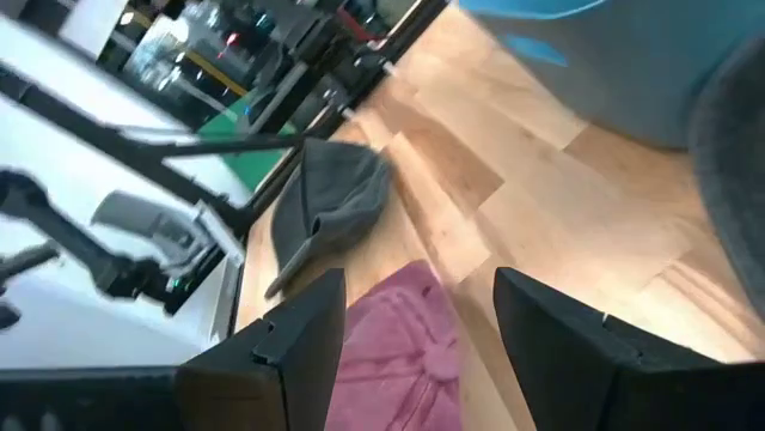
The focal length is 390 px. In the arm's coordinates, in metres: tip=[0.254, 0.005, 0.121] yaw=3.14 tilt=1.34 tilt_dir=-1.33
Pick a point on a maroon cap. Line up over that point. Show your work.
Maroon cap: pixel (397, 382)
Where the gripper would land: (637, 427)
Error right in the image ≈ -0.067 m
Error up in the image ≈ 0.016 m
Image right, in the arm's axes = (cos(yaw), sin(yaw)) = (cos(3.14), sin(3.14)) = (-1.000, 0.002)
Image up, in the arm's axes = (-sin(yaw), cos(yaw)) = (-0.002, -1.000)
Move = error right × image right + error up × image up = -0.067 × (-1.000, 0.002) + 0.016 × (-0.002, -1.000) = (0.067, -0.016) m
Goal = tip + move = (0.254, 0.005) + (0.067, -0.016) = (0.321, -0.011) m
Distance to move = √(0.067² + (-0.016)²) = 0.069 m
Lined up already (within 0.02 m)? 0.069 ≥ 0.02, so no
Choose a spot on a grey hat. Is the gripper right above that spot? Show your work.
Grey hat: pixel (343, 219)
Where the gripper would land: (637, 427)
Error right in the image ≈ -0.158 m
Error up in the image ≈ 0.226 m
Image right, in the arm's axes = (cos(yaw), sin(yaw)) = (cos(3.14), sin(3.14)) = (-1.000, 0.002)
Image up, in the arm's axes = (-sin(yaw), cos(yaw)) = (-0.002, -1.000)
Move = error right × image right + error up × image up = -0.158 × (-1.000, 0.002) + 0.226 × (-0.002, -1.000) = (0.158, -0.226) m
Goal = tip + move = (0.254, 0.005) + (0.158, -0.226) = (0.412, -0.221) m
Distance to move = √(0.158² + (-0.226)²) = 0.276 m
Lined up (within 0.02 m)? 0.276 ≥ 0.02, so no
